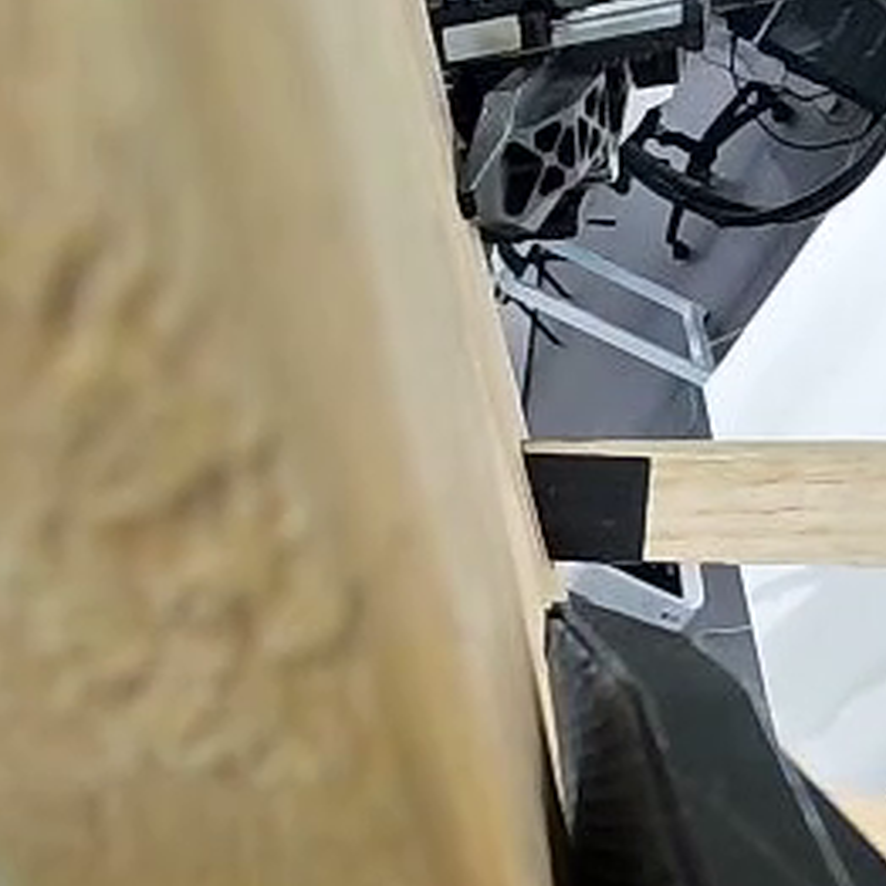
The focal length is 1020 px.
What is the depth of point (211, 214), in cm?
4.9
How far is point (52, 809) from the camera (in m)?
0.05
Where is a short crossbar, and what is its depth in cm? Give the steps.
Location: (833, 508)
Edges: (855, 442), (857, 568)
Size in pixels = sqrt((857 - 855)**2 + (568 - 442)**2) = 126 px
Physical size ~ 2.8 cm
Depth = focal length * physical size / size in pixels = 1020 * 2.8 / 126 = 22.7 cm
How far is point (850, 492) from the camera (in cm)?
22.4
